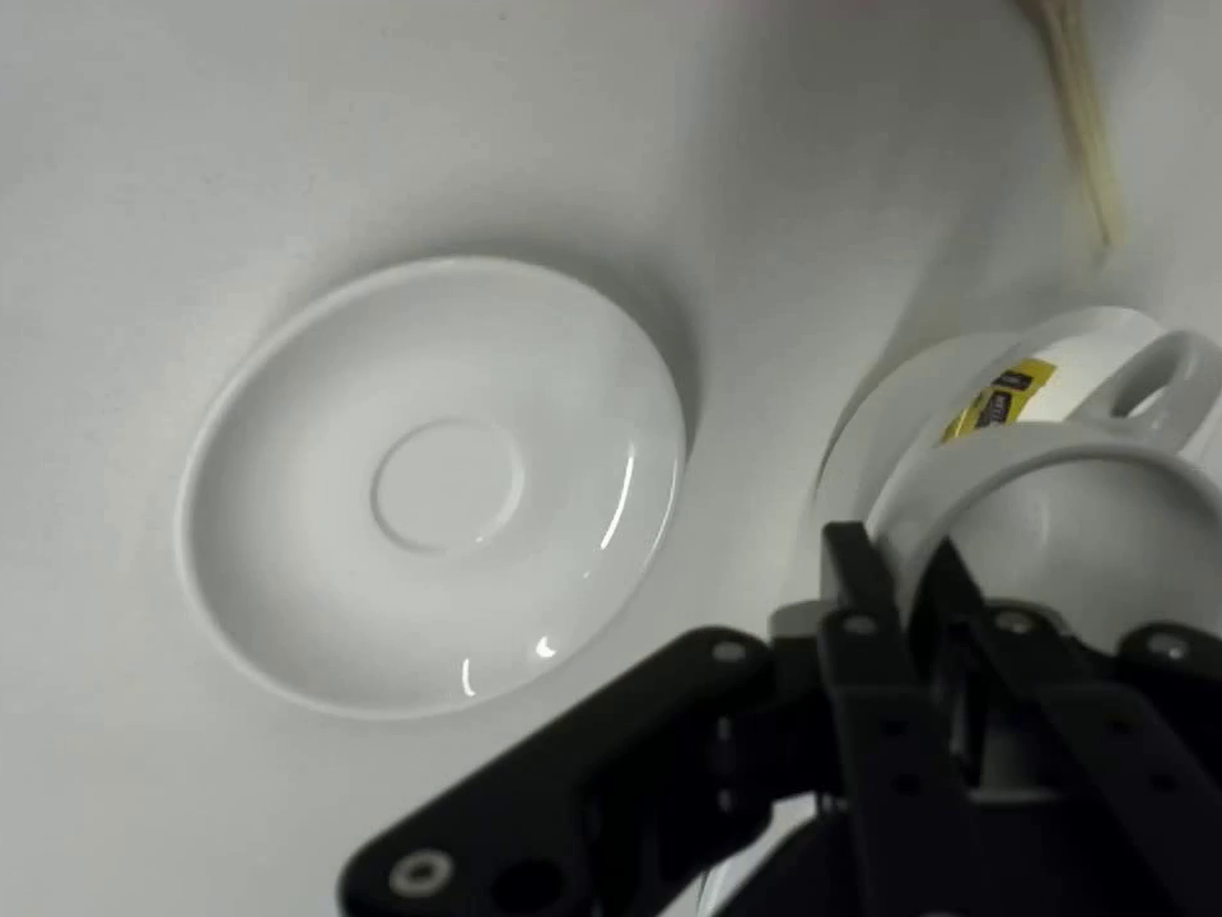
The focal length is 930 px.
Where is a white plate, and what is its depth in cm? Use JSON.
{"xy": [429, 494], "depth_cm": 23.2}
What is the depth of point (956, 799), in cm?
8.7
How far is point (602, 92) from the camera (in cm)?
21.3
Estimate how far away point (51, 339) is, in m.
0.176
